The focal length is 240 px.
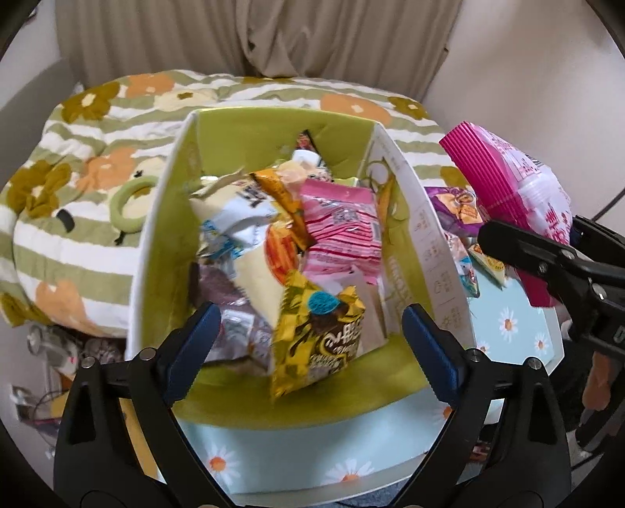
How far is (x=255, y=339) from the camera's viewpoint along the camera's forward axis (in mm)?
183

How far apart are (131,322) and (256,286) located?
10.0 cm

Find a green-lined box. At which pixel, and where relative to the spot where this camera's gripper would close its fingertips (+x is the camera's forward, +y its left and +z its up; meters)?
(164, 219), offset (0.058, 0.133, 0.053)

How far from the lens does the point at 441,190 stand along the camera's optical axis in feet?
1.165

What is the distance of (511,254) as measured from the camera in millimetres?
84

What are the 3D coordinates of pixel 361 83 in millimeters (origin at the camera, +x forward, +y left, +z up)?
(1200, -291, 933)

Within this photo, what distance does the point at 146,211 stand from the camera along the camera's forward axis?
19.92 inches

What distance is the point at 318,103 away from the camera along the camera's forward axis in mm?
834

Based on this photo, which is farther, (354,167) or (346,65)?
(346,65)

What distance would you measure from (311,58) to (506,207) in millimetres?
1282

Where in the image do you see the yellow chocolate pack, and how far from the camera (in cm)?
(316,332), 15.1 cm

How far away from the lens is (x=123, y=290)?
1.361 ft

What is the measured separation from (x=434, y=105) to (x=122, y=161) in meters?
1.545

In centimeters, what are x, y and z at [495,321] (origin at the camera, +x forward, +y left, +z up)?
(29.8, -30.2, -13.6)

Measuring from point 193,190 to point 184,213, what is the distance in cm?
4.6

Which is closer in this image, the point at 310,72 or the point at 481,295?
the point at 481,295

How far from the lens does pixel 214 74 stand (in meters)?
0.971

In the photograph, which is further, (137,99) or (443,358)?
(137,99)

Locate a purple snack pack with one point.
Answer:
[457, 209]

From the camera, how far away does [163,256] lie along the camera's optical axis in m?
0.180

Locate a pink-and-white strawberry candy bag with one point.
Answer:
(524,195)
